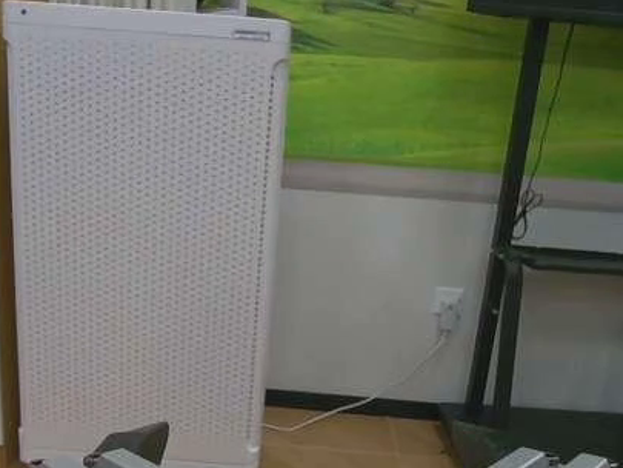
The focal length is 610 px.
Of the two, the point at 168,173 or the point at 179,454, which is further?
the point at 179,454

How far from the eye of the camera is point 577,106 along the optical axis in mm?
1735

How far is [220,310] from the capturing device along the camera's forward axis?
1.288 m

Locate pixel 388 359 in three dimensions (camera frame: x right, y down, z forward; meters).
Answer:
(0.237, 0.388, 1.858)

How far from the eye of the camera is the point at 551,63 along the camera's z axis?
171.3 centimetres

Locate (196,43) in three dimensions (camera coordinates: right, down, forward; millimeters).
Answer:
(-223, -364, 1196)

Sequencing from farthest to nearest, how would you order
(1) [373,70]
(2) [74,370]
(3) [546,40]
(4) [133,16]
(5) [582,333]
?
(5) [582,333]
(1) [373,70]
(3) [546,40]
(2) [74,370]
(4) [133,16]

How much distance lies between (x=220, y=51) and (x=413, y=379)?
3.792ft

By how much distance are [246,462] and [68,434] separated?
1.373 feet

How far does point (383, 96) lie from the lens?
172.6 centimetres

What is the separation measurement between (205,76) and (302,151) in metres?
0.579

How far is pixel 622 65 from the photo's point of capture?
5.631 ft

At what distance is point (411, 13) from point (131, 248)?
98.8 centimetres

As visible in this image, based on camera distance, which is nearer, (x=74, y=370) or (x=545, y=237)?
(x=74, y=370)

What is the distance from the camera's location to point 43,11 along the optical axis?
1179mm

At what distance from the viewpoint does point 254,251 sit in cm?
126.8

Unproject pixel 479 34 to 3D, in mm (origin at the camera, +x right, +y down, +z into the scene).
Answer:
(447, -529, 1702)

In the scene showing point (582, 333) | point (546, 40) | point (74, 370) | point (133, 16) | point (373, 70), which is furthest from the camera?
point (582, 333)

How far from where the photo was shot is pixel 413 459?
1.641 m

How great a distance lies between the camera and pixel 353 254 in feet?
5.916

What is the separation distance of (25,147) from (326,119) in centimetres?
81.8

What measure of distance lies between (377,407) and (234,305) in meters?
0.802

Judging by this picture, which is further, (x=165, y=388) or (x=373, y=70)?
(x=373, y=70)
